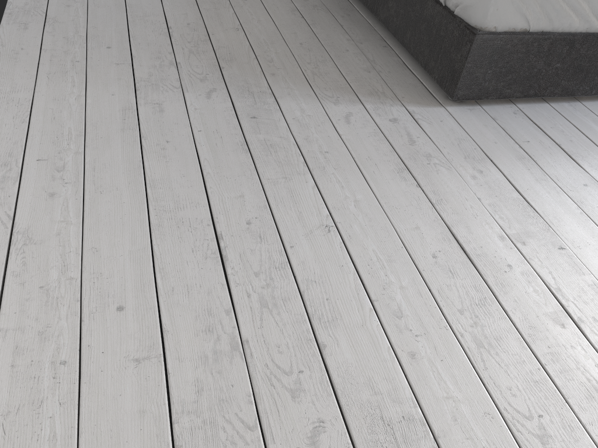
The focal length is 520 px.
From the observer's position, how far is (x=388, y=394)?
1.14m

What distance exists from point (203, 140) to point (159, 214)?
1.30ft

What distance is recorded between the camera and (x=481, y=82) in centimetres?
209

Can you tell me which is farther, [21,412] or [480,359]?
[480,359]

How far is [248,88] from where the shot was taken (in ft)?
6.74

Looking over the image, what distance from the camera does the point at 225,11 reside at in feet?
8.53

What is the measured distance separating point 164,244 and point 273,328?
0.39 m

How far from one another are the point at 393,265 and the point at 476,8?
3.67ft

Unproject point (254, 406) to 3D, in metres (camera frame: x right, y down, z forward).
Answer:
(-0.09, 0.38, 1.08)

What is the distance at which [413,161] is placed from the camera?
1817 millimetres

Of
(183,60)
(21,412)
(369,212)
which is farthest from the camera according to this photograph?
(183,60)

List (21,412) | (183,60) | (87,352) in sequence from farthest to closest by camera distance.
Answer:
(183,60), (87,352), (21,412)

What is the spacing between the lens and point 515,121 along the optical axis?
6.99 ft

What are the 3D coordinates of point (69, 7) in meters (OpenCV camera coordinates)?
(-1.07, -1.00, 2.41)

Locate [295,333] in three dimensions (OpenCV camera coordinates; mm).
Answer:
(-8, 265, 1227)

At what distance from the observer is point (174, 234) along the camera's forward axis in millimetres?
1418

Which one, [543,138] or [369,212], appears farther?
[543,138]

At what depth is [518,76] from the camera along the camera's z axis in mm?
2116

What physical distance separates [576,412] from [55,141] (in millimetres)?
1637

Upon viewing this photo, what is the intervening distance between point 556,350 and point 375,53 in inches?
64.6

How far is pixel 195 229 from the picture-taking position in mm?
1445

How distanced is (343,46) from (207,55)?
66cm

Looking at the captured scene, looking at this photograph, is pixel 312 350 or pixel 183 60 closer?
pixel 312 350
